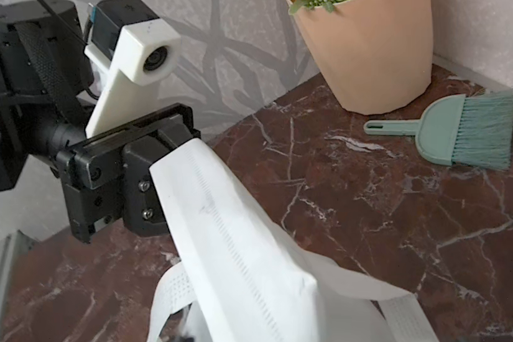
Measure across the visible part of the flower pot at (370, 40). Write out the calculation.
Real span ≈ 16.8 cm
Edges: (323, 75), (430, 8)
Span in pixels = √((430 - 323)² + (75 - 8)²) = 126 px
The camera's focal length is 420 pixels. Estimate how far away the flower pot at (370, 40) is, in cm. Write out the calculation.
Depth = focal length · real span / span in pixels = 420 · 16.8 / 126 = 56.0 cm
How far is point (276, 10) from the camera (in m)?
0.773
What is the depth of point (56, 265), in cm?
60.5
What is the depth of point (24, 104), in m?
0.306
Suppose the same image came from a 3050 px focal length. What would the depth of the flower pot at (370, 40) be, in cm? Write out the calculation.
Depth = focal length · real span / span in pixels = 3050 · 16.8 / 126 = 406.7 cm
